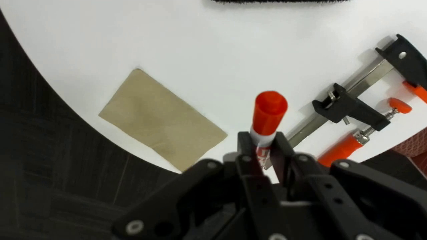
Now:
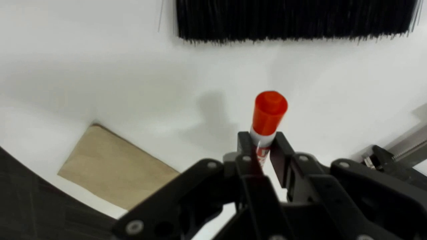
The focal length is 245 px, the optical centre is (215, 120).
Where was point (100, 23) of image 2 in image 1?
out of view
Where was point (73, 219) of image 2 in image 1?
[59, 207]
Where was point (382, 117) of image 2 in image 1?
[338, 61]
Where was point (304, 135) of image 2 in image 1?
[288, 76]
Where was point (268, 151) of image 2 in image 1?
moved
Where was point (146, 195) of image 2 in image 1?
[168, 132]
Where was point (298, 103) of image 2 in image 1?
[285, 51]
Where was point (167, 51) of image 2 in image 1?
[200, 11]
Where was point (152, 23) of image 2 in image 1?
out of view
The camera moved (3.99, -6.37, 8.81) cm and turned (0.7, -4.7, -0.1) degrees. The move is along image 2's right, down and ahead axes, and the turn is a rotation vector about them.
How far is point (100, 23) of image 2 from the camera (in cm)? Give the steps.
Same point in image 1: out of view, so can't triangulate
Depth by eye ≈ 17.1 cm
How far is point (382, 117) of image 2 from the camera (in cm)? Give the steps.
Same point in image 1: (338, 61)
Lens distortion: small
With the camera's turn undone = (338, 61) rotated by (-0.7, 4.7, 0.1) degrees = (364, 62)
Disparity in y = 62 − 117 = -55 px
Pixels from centre = 62 − 120 = -58 px
Depth = (focal length × move down − pixels from centre × move ahead) ÷ disparity = (245 × (-6.37) − (-58) × 8.81) ÷ (-55) = (-1560.65 − (-510.98)) ÷ (-55) = -1049.67 ÷ (-55) = 19.1 cm
